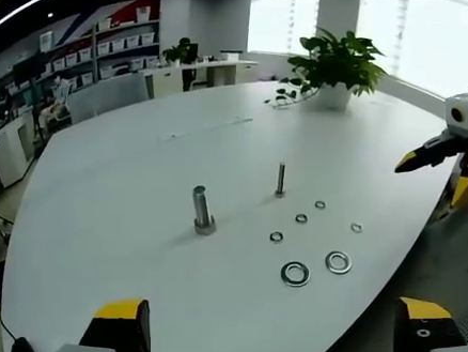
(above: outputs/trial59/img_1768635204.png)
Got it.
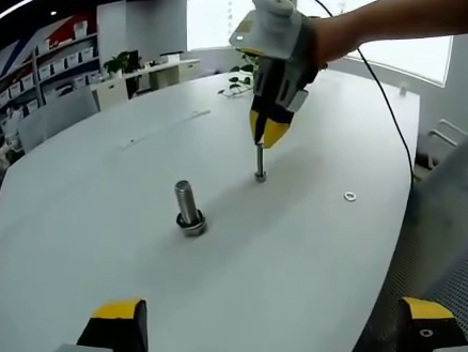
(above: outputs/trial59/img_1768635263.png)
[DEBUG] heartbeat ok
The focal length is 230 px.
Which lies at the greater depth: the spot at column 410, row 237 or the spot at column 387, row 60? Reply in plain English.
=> The spot at column 387, row 60, I'd say.
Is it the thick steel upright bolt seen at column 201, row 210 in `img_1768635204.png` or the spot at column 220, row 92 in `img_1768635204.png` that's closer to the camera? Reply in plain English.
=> The thick steel upright bolt seen at column 201, row 210 in `img_1768635204.png` is the nearer one.
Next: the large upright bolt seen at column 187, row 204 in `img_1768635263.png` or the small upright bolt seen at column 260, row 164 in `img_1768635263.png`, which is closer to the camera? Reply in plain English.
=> the large upright bolt
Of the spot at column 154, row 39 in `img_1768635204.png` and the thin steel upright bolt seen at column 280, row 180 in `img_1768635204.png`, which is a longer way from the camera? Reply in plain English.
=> That's the spot at column 154, row 39 in `img_1768635204.png`.
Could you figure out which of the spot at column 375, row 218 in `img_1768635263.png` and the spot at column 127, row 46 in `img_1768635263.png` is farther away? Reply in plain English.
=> Farther: the spot at column 127, row 46 in `img_1768635263.png`
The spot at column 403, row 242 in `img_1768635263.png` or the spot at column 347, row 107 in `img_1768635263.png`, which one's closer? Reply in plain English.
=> Going with the spot at column 403, row 242 in `img_1768635263.png`.
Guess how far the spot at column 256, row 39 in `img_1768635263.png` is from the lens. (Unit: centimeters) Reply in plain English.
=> 20.4 centimeters.
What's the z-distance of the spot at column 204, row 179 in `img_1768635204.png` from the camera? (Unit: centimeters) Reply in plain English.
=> It's about 42.4 centimeters away.
